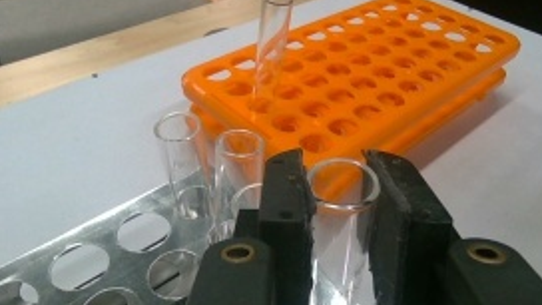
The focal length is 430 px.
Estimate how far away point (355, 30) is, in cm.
33.5
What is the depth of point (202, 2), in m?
2.08
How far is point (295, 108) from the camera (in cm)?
25.6
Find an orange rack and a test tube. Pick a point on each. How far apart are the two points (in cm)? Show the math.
Orange rack: at (395, 62), depth ≈ 30.9 cm
Test tube: at (178, 128), depth ≈ 14.0 cm
Offset across the image ≈ 13.0 cm
Depth offset = 30.9 - 14.0 = 16.9 cm
Straight-line distance = √(offset across the image² + depth offset²) = √(13.0² + 16.9²) = 21.3 cm
